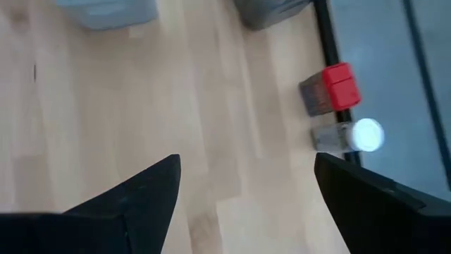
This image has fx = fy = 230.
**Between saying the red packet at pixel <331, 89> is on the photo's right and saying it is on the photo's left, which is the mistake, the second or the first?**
the second

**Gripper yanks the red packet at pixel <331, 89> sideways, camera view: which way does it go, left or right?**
left

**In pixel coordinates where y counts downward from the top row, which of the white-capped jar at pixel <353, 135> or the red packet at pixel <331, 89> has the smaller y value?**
the red packet

